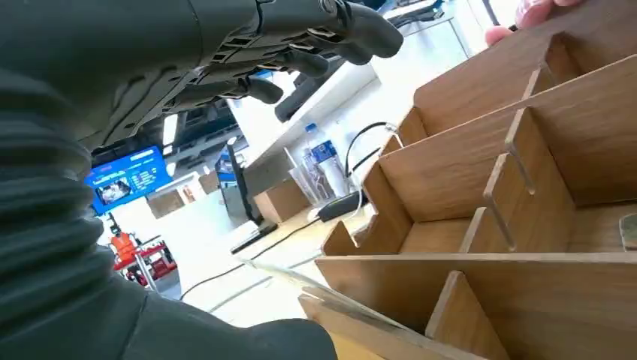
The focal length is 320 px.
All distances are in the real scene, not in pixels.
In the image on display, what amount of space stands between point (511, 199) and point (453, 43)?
49.9 centimetres

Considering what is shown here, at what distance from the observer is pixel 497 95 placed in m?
0.179

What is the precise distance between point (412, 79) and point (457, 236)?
376mm

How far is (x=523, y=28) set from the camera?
0.156m

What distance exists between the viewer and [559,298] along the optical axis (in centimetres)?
8.1

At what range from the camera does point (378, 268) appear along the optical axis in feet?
0.435

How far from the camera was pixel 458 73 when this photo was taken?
0.189 meters

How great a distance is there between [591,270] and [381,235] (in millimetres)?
131

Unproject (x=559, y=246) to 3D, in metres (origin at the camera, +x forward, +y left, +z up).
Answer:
(0.123, -0.091, -0.025)

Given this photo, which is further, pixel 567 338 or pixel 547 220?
pixel 547 220

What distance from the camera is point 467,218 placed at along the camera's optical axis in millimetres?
177

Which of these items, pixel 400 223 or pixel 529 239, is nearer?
pixel 529 239

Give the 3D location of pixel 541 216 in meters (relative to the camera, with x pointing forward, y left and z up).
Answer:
(0.120, -0.082, -0.013)

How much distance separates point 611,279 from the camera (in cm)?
7.0

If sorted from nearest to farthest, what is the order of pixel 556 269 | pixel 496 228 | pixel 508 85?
pixel 556 269 < pixel 496 228 < pixel 508 85

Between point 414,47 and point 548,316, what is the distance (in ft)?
1.595

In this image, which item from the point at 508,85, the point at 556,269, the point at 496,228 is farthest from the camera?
the point at 508,85

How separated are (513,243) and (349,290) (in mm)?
81

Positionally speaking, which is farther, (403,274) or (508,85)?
(508,85)

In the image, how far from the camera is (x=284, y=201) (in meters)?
1.113

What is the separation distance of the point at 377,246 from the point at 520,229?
95mm

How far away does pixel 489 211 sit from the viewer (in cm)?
10.8

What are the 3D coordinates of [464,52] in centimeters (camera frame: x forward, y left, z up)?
(53.5, -23.6, 21.6)
